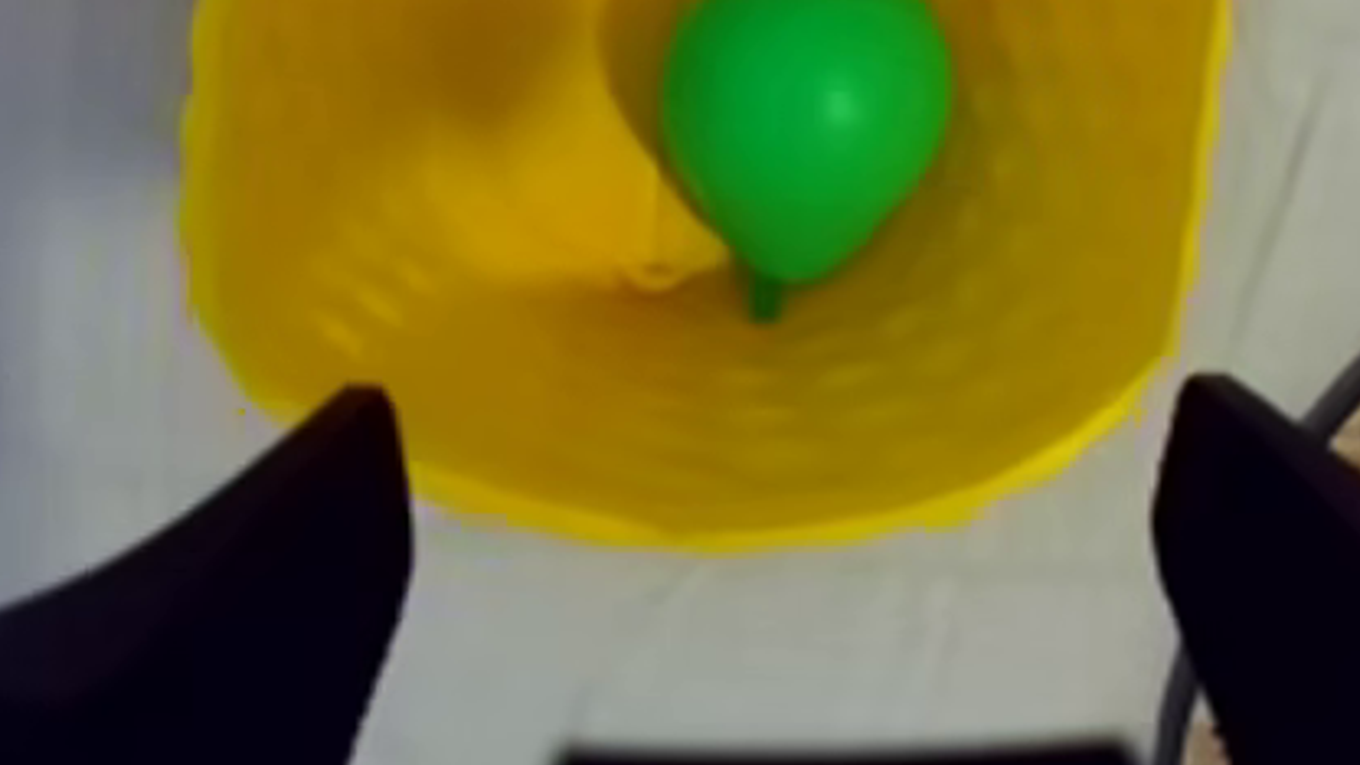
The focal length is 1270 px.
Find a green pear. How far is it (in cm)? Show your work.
Pixel: (805, 106)
Endpoints: (679, 186), (940, 30)
Span in pixels = √((940 − 679)² + (186 − 30)²) = 304 px
Real span ≈ 6.8 cm
Distance from the camera = focal length × real span / span in pixels = 1270 × 6.8 / 304 = 28.4 cm
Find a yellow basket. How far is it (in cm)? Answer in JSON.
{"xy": [652, 488], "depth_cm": 23.1}
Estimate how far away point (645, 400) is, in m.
0.273
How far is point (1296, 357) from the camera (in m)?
0.367
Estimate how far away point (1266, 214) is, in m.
0.359
